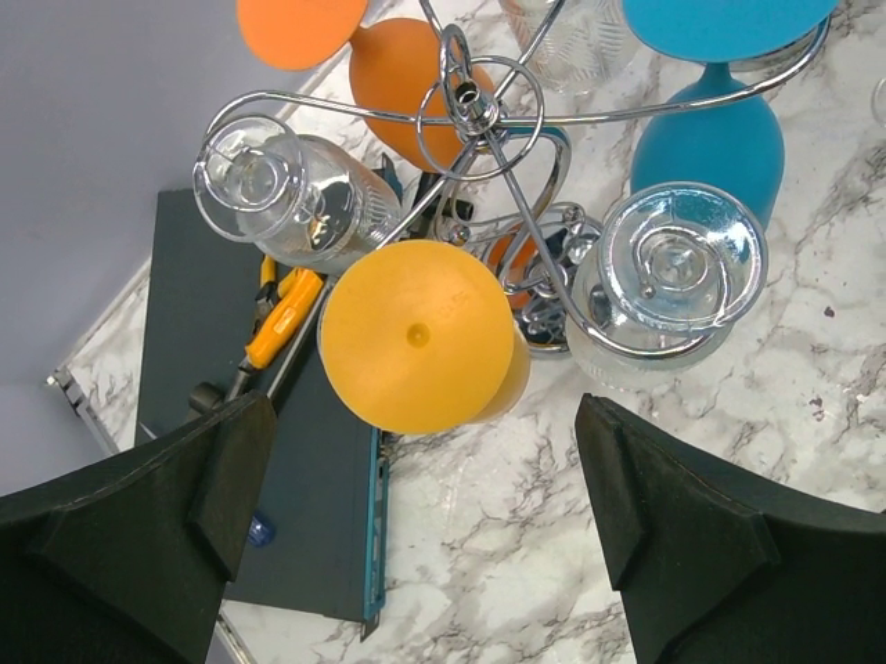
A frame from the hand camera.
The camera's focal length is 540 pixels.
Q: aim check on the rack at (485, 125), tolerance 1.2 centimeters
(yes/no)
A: No.
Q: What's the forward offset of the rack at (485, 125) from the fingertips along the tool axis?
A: 13.3 centimeters.
